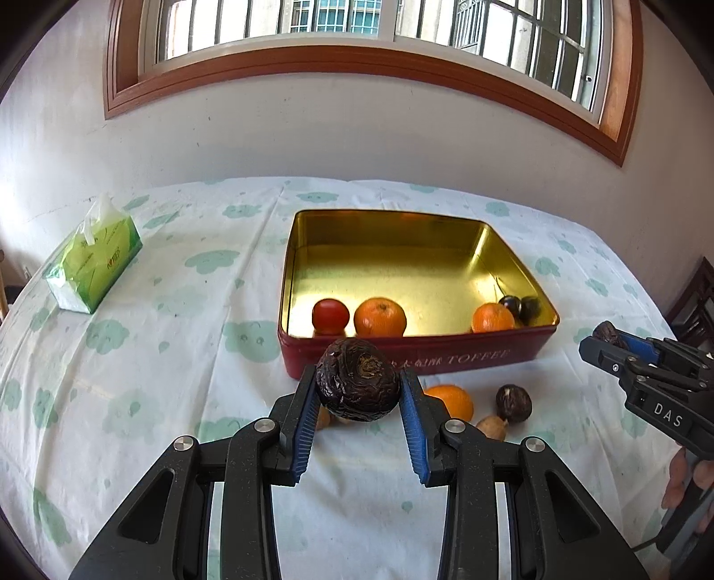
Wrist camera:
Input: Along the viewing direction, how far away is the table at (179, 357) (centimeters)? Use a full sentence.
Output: Looking through the camera, the table at (179, 357) is about 19.3 cm away.
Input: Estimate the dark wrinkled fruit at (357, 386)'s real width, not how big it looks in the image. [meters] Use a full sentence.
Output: The physical width of the dark wrinkled fruit at (357, 386) comes out to 0.035 m.
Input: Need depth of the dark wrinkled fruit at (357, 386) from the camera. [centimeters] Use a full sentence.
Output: Seen from the camera, the dark wrinkled fruit at (357, 386) lies at a depth of 10.0 cm.
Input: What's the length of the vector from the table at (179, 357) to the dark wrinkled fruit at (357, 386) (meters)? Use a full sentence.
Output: The 3D distance between the table at (179, 357) and the dark wrinkled fruit at (357, 386) comes to 0.179 m.
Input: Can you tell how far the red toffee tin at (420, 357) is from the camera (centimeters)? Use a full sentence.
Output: The red toffee tin at (420, 357) lies at roughly 18.8 cm from the camera.
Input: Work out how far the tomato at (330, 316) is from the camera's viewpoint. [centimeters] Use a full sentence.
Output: The camera sees the tomato at (330, 316) at a depth of 21.5 cm.
